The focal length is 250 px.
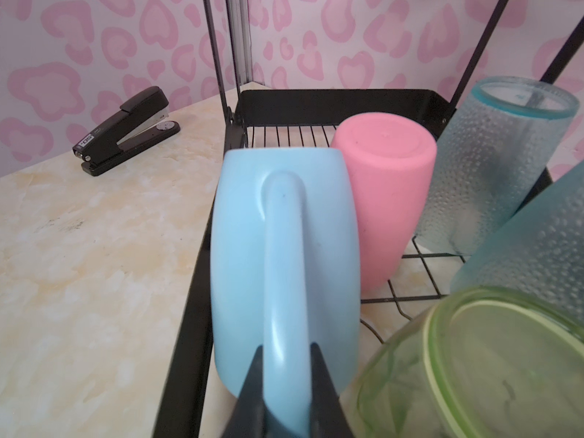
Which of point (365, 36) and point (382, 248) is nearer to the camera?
point (382, 248)

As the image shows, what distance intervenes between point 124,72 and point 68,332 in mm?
440

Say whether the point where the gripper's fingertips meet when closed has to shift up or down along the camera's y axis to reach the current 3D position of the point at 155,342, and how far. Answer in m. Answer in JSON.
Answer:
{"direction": "down", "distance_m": 0.040}

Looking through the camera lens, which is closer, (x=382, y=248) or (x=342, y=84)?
(x=382, y=248)

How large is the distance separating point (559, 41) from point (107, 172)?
57.9 centimetres

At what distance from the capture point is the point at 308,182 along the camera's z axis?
0.319ft

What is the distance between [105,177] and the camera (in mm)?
323

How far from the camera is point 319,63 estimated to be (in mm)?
486

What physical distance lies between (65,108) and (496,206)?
59.8 centimetres

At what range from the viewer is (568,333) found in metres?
0.086

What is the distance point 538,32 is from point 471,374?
0.408 metres

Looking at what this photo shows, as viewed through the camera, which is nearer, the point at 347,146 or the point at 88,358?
the point at 347,146

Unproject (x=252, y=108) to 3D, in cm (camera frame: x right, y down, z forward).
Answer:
(-5.9, -15.1, 35.7)

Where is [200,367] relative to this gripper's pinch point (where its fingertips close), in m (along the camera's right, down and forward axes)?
(-0.052, 0.034, 0.054)

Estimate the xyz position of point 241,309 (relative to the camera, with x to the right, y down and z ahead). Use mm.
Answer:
(-20, 33, 96)

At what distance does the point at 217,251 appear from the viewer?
0.101 metres

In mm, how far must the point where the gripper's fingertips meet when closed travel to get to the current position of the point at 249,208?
56

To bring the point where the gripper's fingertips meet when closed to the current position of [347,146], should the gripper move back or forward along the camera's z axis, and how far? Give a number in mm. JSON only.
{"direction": "forward", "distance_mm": 47}

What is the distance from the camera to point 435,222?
0.701ft

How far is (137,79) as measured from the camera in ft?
1.521

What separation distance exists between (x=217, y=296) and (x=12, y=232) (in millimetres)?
314

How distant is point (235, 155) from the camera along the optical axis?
104 mm

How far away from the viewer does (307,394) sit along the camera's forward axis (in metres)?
0.064

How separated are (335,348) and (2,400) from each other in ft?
0.771

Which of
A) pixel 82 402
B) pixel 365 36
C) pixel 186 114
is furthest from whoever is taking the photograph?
pixel 186 114

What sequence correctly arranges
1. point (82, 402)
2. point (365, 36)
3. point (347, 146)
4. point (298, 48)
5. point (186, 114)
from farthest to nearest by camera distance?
1. point (298, 48)
2. point (186, 114)
3. point (365, 36)
4. point (82, 402)
5. point (347, 146)

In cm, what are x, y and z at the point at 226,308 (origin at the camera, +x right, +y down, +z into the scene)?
(-2.7, 3.4, 9.9)
